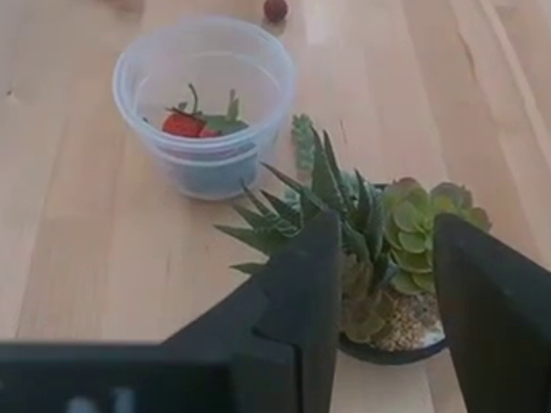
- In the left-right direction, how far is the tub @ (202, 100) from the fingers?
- Roughly 10.5 centimeters left.
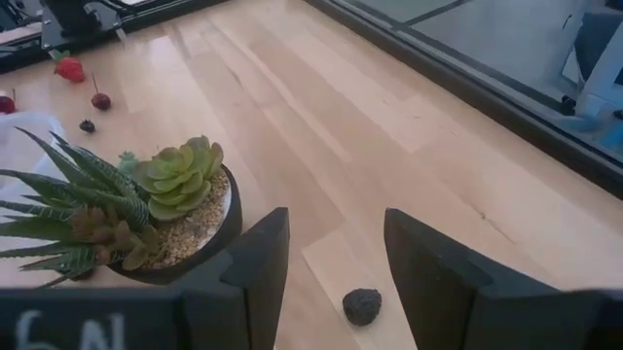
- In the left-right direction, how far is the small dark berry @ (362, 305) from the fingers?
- Roughly 2.4 centimeters right.
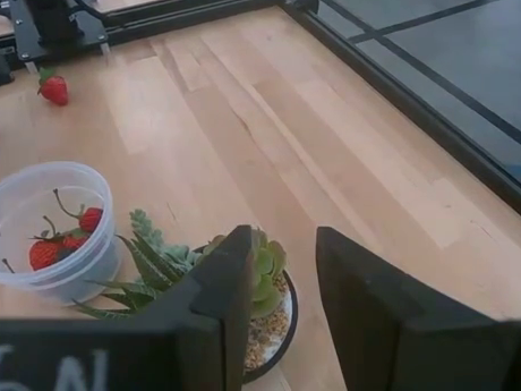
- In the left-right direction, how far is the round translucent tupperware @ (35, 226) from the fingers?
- Roughly 20.3 centimeters left.
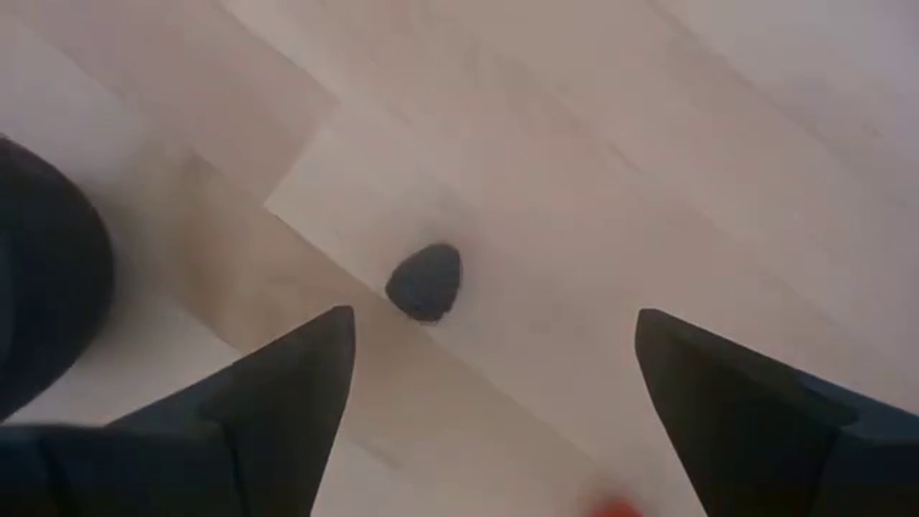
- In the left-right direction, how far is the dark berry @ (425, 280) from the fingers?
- Roughly 2.2 centimeters left.
